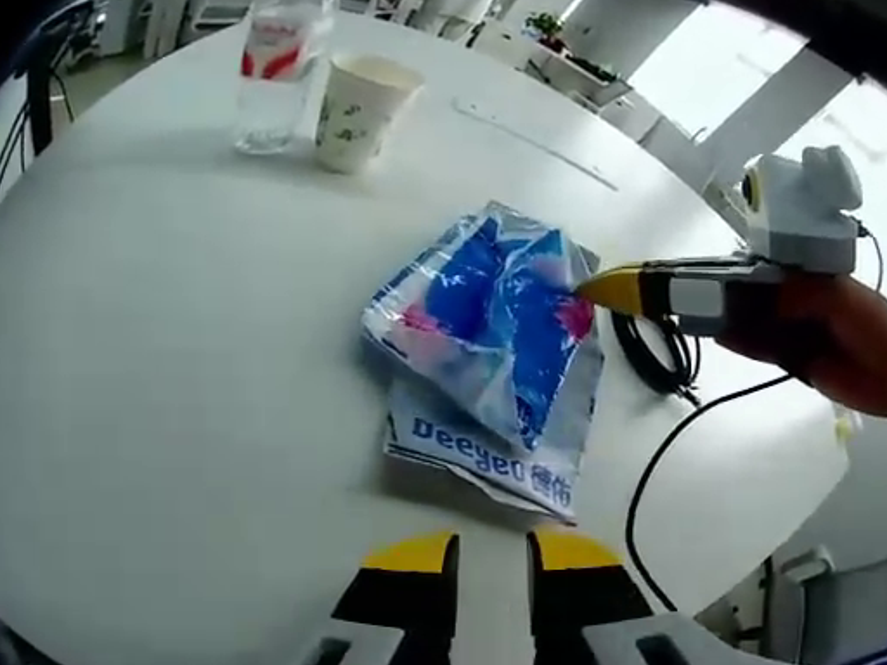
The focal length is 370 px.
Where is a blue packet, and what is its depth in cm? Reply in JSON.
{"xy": [480, 316], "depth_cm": 19.7}
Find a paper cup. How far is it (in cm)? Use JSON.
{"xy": [369, 90], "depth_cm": 16.4}
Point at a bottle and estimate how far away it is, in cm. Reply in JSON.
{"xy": [281, 103], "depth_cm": 16.3}
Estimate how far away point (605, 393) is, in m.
0.25
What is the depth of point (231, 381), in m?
0.13
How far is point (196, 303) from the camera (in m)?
0.13
